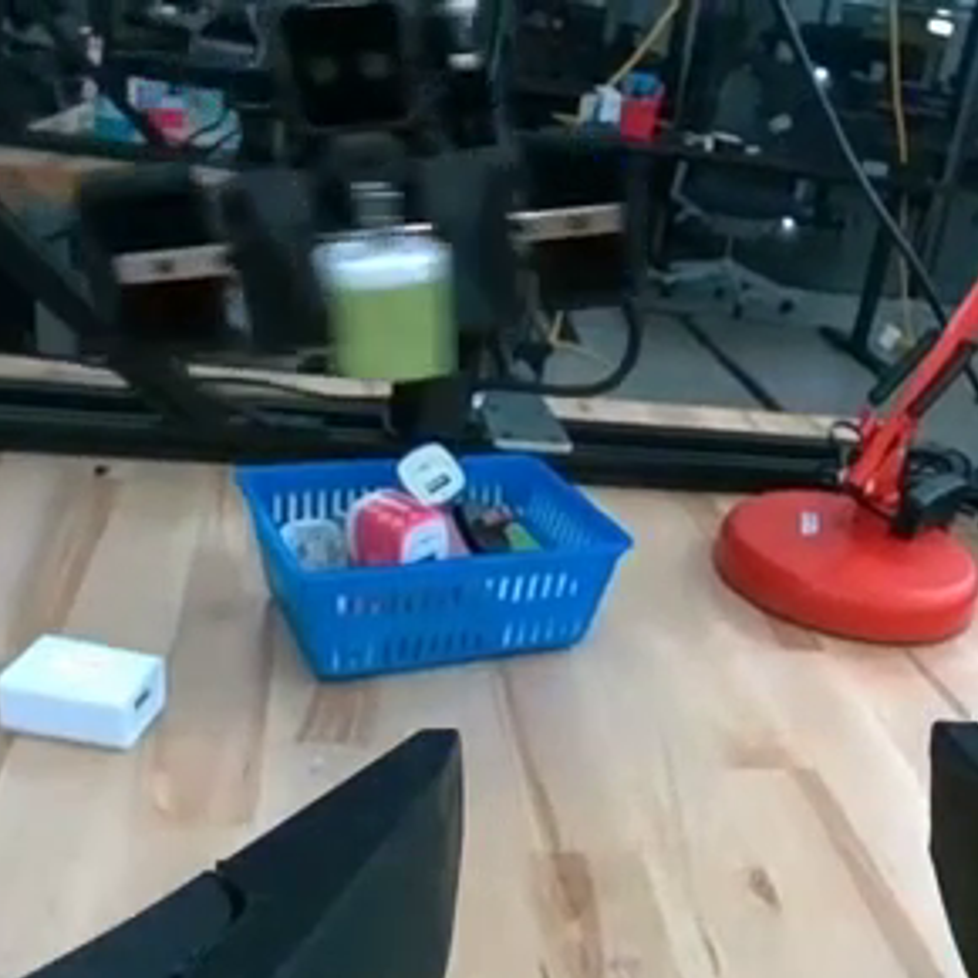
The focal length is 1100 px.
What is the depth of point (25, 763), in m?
0.383
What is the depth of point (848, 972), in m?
0.353
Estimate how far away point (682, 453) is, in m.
0.730
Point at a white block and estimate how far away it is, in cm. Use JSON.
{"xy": [75, 693], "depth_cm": 38.9}
